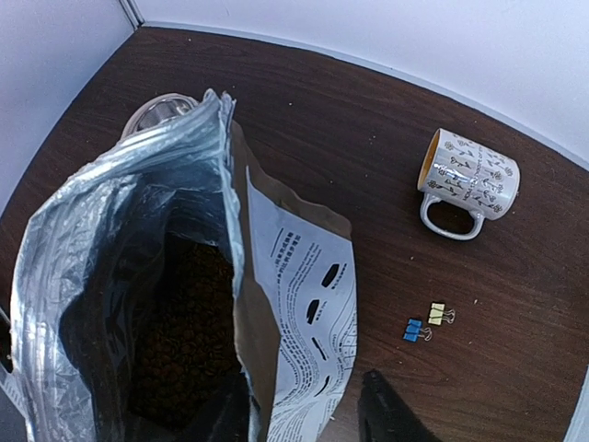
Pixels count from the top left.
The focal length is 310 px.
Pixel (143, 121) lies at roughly 0.440 metres from the camera.
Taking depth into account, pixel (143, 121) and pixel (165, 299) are 0.323 metres apart.
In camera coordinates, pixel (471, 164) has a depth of 0.328 metres.
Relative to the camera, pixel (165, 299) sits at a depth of 0.252 metres.
